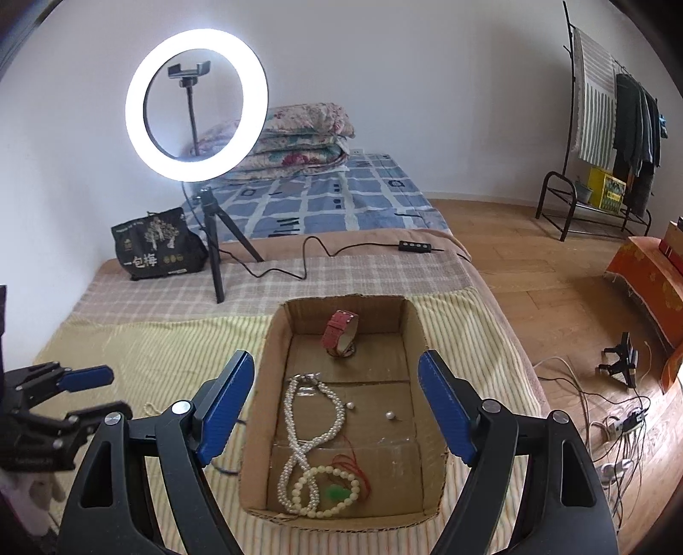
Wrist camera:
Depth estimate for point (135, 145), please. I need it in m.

0.301 m

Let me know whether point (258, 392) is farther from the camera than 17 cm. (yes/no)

Yes

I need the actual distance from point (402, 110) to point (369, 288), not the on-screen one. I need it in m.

1.365 m

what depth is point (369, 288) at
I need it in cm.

44.1 cm

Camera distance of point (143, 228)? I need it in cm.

45.7 cm

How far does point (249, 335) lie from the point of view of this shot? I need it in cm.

36.7 cm

